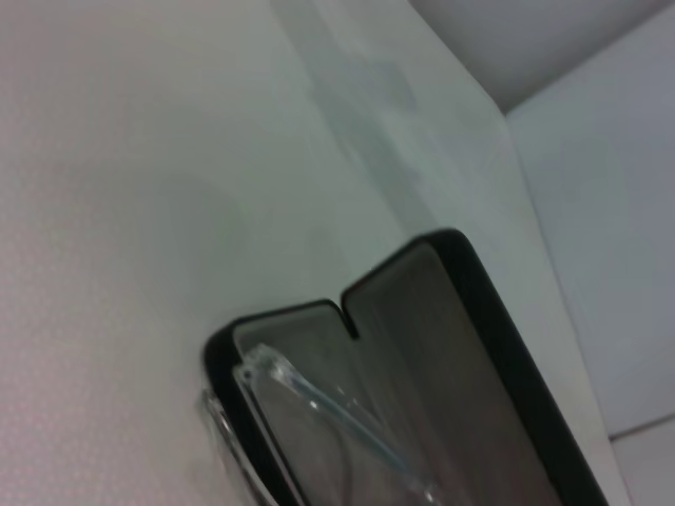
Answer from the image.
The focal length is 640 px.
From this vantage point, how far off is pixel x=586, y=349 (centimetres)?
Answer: It's about 48.8 cm away.
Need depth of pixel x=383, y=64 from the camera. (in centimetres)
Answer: About 44.4 cm.
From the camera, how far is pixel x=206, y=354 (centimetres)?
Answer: 19.7 cm, roughly.
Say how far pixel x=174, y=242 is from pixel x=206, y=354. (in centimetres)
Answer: I get 3.9 cm.
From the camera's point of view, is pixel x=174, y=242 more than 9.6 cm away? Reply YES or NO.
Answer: YES
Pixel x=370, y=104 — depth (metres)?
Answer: 0.395 m from the camera.
